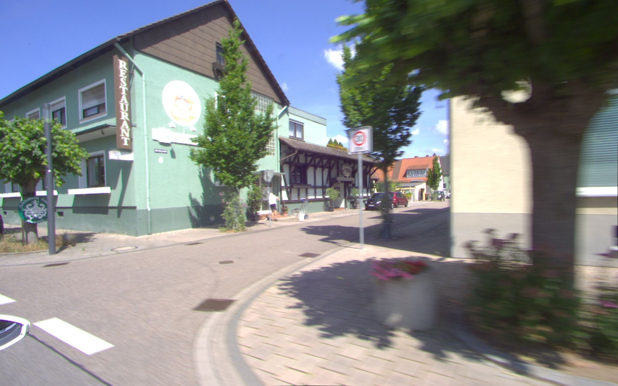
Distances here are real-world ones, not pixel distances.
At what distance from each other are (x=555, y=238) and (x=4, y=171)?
13709mm

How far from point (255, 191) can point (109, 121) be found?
758cm

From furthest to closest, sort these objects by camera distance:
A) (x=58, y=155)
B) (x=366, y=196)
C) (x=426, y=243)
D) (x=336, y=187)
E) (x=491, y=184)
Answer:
(x=366, y=196) → (x=336, y=187) → (x=58, y=155) → (x=426, y=243) → (x=491, y=184)

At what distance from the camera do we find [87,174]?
15.7m

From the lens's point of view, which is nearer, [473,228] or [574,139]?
[574,139]

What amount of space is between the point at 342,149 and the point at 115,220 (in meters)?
19.7

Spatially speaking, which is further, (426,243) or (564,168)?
(426,243)

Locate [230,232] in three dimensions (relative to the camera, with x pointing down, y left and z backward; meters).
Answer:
(1.38, 3.43, -13.73)

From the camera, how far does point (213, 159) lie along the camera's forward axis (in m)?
13.4

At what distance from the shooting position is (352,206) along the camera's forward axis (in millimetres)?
30895

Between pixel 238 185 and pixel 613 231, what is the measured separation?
1177 cm

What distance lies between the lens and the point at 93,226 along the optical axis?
15027mm

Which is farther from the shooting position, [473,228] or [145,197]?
[145,197]

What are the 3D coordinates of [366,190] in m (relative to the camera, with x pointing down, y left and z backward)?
(-0.86, -6.03, -33.42)

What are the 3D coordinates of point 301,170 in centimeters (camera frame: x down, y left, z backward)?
(-242, 69, -2760)

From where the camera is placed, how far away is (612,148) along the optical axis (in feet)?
17.9

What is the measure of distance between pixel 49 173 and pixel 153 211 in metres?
3.91

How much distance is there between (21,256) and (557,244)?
42.4 feet

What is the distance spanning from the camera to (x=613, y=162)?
18.1 feet

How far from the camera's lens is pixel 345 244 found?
10142 mm

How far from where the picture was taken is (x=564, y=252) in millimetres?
2972

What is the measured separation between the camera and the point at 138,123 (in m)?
13.0

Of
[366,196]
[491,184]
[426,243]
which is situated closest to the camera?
[491,184]
